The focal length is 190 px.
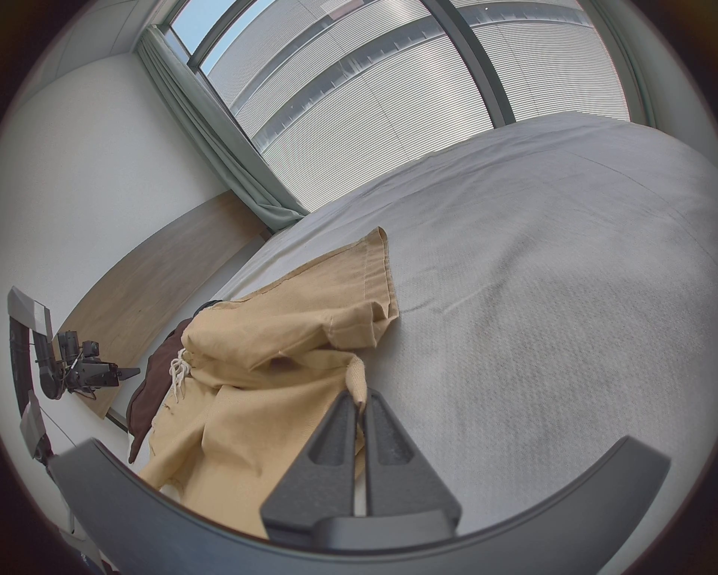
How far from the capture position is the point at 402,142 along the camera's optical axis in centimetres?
89.8

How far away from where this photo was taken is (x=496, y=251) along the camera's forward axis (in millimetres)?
130

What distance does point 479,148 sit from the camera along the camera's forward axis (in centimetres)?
41.6

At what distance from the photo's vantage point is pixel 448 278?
0.14m

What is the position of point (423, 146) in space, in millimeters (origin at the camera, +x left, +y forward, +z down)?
(-357, 889, -771)

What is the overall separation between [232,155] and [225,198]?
0.29m

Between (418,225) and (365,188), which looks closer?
(418,225)

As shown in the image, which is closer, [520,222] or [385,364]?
[385,364]

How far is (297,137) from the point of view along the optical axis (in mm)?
951

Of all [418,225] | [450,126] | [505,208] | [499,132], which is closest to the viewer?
[505,208]

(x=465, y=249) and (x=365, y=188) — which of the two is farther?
(x=365, y=188)

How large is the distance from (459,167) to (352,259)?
33.7 cm

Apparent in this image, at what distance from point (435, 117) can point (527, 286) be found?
1.16 metres

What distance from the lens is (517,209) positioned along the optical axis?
0.15 m

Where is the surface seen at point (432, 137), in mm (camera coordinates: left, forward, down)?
(-401, 845, -807)

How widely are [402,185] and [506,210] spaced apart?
37.2 cm

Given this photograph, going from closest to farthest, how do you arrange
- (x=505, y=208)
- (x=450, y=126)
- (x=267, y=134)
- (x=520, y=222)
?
(x=520, y=222)
(x=505, y=208)
(x=450, y=126)
(x=267, y=134)

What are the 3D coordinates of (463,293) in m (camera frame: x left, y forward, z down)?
(-0.070, 0.120, 0.004)

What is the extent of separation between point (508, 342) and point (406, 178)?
0.56 metres

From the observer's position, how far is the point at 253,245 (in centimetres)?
121.9

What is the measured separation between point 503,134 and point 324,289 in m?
0.76

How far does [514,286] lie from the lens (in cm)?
10.0

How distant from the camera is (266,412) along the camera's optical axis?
4.13 inches
